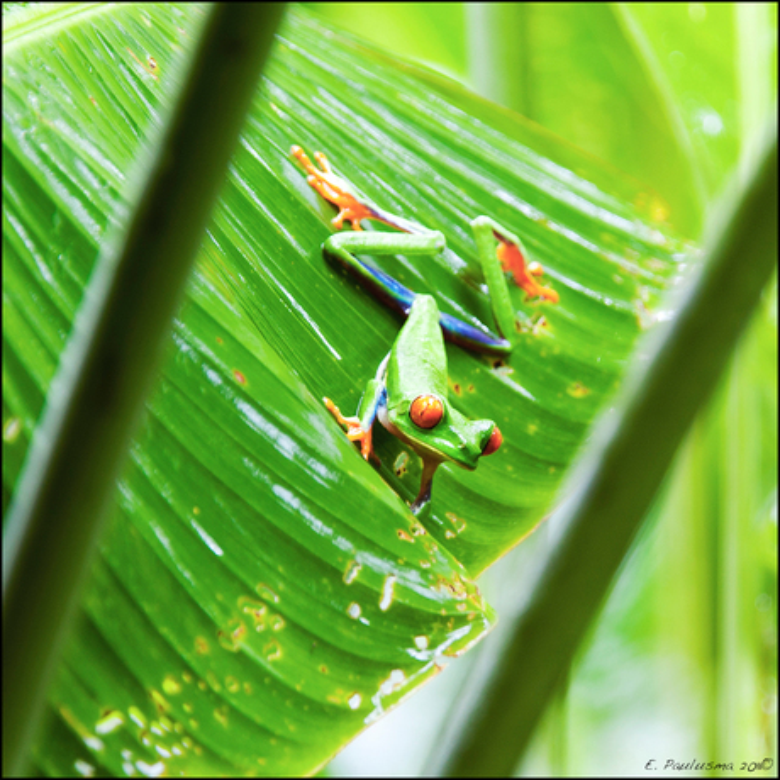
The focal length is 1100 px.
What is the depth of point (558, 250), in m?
0.212
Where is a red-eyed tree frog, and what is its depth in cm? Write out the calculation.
Position in the image: (421, 333)
Opposite edges: (319, 153), (428, 506)
Apparent size = sqrt((428 - 319)^2 + (506 - 153)^2) = 369 px
True size: about 6.2 cm
Distance from the camera = focal length * true size / apparent size = 1100 * 6.2 / 369 = 18.5 cm
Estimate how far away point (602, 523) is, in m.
0.115
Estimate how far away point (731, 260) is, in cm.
11.7
